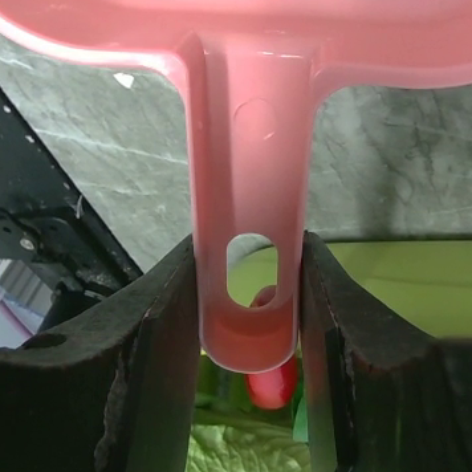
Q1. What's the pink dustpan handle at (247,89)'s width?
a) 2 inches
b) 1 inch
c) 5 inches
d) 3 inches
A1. b) 1 inch

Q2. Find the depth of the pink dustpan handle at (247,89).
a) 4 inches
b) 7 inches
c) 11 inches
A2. a) 4 inches

